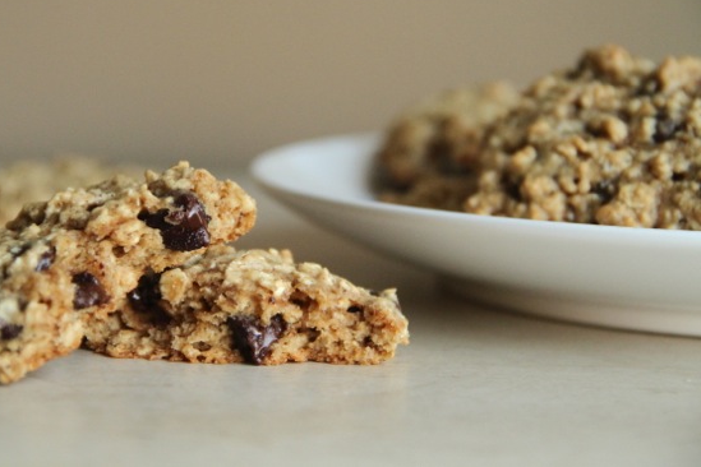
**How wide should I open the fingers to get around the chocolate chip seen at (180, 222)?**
About 0.6 in

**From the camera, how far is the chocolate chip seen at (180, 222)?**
About 11.7 in

